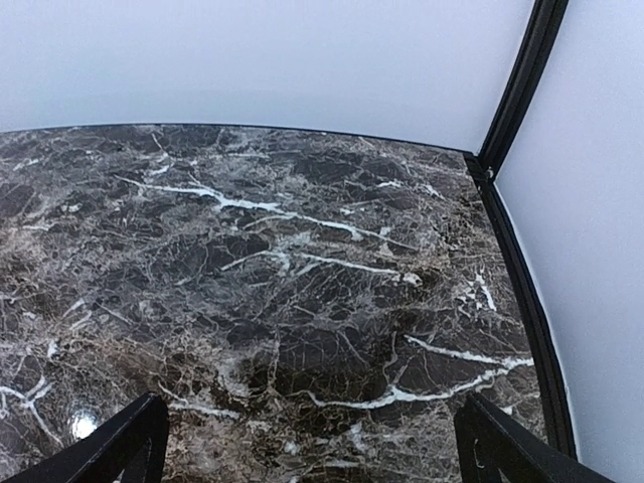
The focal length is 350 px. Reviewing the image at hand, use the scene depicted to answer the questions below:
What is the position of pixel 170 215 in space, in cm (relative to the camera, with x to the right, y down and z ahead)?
(-13.6, -2.6, 31.2)

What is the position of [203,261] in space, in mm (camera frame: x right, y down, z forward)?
(-91, 16, 280)

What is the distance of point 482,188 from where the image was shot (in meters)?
0.41

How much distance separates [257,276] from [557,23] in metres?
0.45

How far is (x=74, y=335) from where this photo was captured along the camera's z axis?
221 mm

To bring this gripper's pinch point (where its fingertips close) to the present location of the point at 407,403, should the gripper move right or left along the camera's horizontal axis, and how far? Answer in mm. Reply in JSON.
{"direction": "right", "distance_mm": 65}

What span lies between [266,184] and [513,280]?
274mm

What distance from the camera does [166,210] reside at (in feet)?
1.04

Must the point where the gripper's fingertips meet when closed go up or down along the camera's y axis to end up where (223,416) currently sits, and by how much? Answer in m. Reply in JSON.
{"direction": "down", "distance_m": 0.061}

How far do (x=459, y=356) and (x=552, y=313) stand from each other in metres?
0.15

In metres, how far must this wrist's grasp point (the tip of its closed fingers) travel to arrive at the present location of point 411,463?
0.14

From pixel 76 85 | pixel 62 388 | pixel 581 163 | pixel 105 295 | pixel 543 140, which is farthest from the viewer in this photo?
pixel 76 85

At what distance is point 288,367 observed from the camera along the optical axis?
227 mm

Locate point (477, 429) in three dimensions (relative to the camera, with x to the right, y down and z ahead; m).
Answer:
(0.047, 0.053, 0.080)

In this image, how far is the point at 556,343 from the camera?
27.6 centimetres

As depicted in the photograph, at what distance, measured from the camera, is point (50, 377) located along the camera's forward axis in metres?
0.20

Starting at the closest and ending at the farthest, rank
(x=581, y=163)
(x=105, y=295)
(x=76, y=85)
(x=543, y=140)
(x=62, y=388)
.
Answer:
(x=62, y=388), (x=105, y=295), (x=581, y=163), (x=543, y=140), (x=76, y=85)

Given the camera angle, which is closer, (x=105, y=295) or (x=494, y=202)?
(x=105, y=295)

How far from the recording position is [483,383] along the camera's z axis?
0.22m

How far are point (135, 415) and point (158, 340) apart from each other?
0.558 feet

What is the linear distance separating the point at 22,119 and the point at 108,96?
0.21m

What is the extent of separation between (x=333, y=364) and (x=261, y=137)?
0.29 metres

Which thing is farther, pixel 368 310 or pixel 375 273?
pixel 375 273

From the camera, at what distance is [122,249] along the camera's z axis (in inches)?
11.07

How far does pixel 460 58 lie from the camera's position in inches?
14.45

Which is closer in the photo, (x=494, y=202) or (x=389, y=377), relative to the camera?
(x=389, y=377)

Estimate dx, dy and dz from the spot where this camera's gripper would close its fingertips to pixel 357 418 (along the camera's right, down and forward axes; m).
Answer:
(0.029, 0.064, 0.113)
